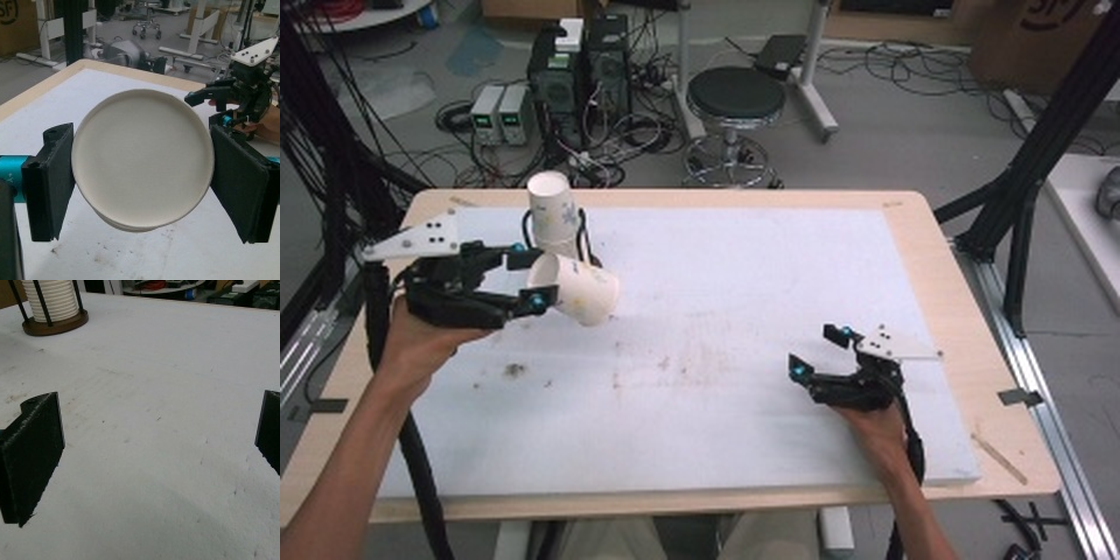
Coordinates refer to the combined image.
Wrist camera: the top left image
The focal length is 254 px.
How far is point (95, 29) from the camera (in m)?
2.807
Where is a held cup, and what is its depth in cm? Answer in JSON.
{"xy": [142, 160], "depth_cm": 8.4}
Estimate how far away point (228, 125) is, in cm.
37.2
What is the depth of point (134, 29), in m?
3.400
